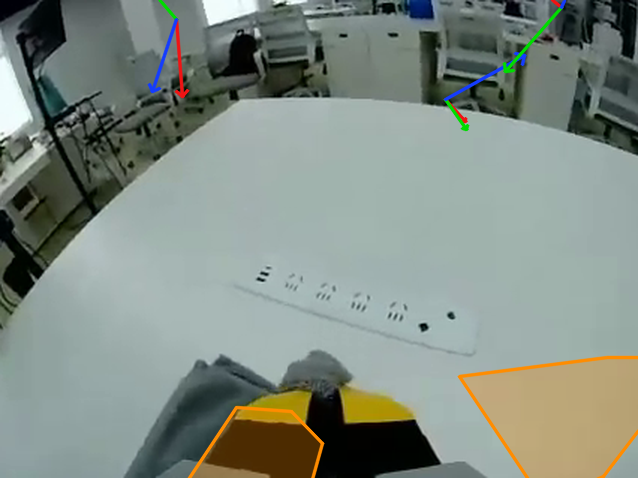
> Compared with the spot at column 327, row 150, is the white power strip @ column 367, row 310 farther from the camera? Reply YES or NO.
NO
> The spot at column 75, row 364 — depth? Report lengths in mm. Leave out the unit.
318
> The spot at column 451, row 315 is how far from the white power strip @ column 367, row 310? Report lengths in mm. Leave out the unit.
92
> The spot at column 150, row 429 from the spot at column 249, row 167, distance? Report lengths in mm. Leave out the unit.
486
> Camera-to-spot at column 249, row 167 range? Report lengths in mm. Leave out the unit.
600
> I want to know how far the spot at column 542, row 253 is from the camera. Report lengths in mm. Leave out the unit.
344
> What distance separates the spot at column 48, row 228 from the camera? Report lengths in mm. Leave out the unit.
2245
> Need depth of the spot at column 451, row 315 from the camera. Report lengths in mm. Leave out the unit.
312
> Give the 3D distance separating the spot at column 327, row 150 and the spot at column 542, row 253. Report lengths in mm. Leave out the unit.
422
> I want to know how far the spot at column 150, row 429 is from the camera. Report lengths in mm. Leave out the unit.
255
